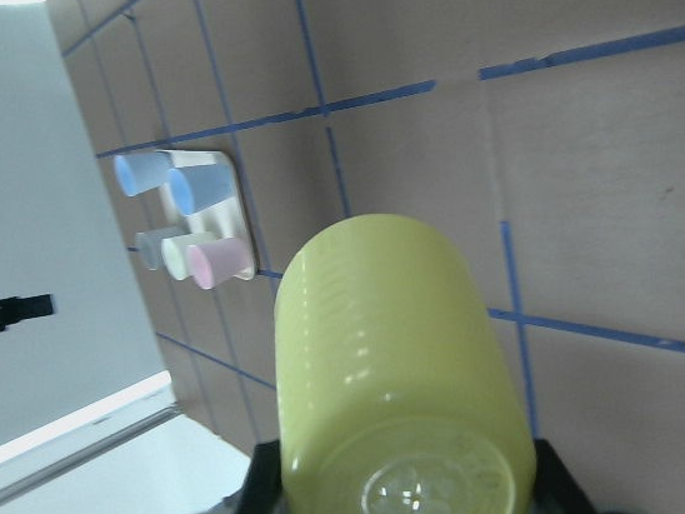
How far back from the lens is the spot at pixel [333, 79]? A rough figure will do.
Answer:
Roughly 680 mm
What distance is the spot at pixel [125, 6] from the camera at? A rough figure will do.
Answer:
Roughly 1056 mm
By how much does the camera's distance to the spot at pixel [643, 423] exceed its distance to the spot at pixel [380, 402]? A rough figure will do.
Answer:
Roughly 392 mm
